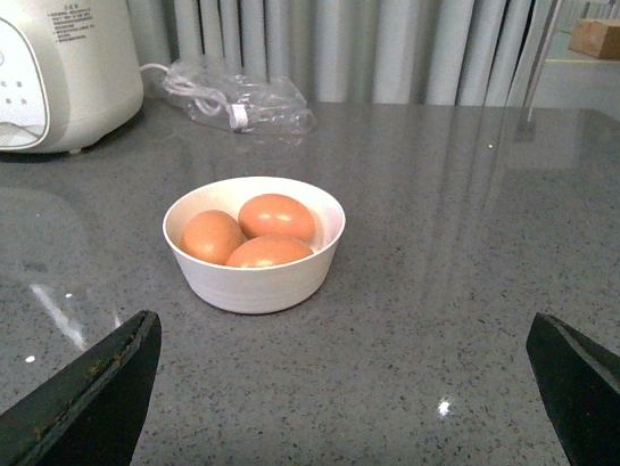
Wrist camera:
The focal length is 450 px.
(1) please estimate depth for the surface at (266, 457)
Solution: 20.9 centimetres.
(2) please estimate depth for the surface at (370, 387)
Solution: 24.3 centimetres.
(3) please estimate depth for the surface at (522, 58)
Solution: 67.5 centimetres.
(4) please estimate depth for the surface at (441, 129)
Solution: 60.2 centimetres.
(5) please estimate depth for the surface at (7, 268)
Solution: 32.4 centimetres.
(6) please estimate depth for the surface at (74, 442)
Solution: 6.9 centimetres.
